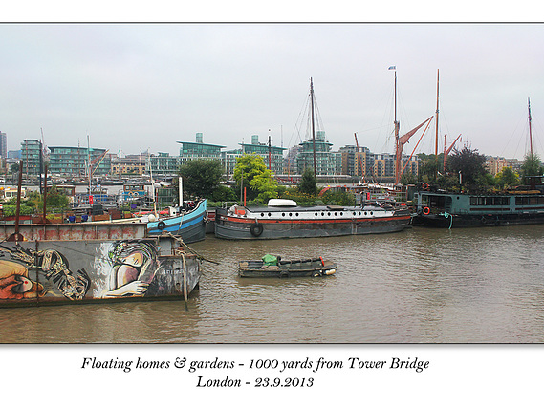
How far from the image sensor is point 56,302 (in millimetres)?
13400

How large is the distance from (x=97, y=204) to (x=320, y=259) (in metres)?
19.1

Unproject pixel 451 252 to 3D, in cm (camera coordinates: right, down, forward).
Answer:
(1028, 279, 2535)

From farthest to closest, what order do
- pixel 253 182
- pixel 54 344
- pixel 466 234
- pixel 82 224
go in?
pixel 253 182 > pixel 466 234 > pixel 82 224 > pixel 54 344

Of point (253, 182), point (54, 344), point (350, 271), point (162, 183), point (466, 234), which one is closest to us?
point (54, 344)

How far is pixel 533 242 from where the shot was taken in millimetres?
29246

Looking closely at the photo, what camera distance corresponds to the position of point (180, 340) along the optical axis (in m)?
11.8

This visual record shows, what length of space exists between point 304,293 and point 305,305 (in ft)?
4.54

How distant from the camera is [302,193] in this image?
43.6 meters

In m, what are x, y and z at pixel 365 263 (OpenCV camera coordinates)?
(4.74, 3.00, 22.33)

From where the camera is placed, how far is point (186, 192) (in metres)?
42.0

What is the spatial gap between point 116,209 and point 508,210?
1284 inches

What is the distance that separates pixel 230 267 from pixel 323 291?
18.7 feet

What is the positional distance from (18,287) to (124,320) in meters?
3.50

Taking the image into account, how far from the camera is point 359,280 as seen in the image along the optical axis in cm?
1862

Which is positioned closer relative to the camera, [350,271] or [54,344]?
[54,344]

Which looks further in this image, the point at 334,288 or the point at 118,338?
the point at 334,288

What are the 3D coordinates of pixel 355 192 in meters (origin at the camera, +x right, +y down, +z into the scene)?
(9.21, -1.27, 48.80)

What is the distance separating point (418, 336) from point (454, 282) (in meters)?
6.81

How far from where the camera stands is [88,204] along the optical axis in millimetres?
32324

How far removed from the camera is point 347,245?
28206 mm

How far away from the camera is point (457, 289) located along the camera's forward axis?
56.4 feet

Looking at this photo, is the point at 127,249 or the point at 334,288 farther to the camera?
the point at 334,288
